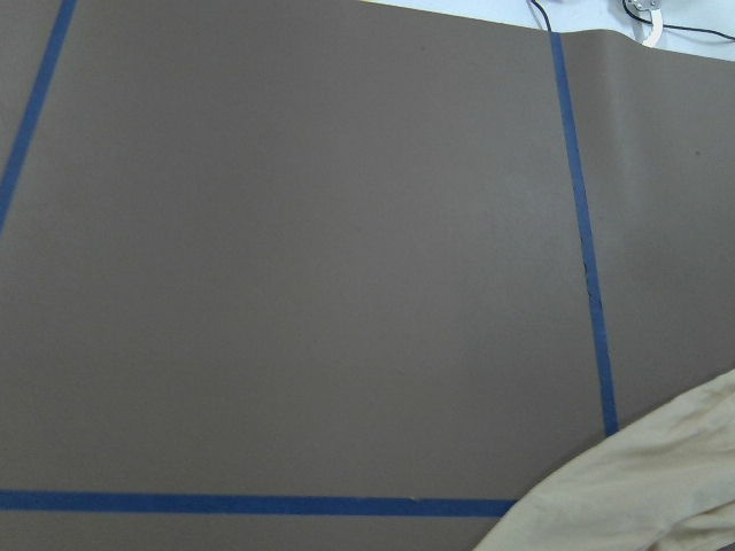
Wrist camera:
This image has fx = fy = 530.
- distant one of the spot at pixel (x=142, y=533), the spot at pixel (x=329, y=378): The spot at pixel (x=329, y=378).
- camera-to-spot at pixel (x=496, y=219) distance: 397 millimetres.
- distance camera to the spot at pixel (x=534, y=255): 392 millimetres.
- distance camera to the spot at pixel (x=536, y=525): 316 millimetres.
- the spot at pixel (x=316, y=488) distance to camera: 308 millimetres.
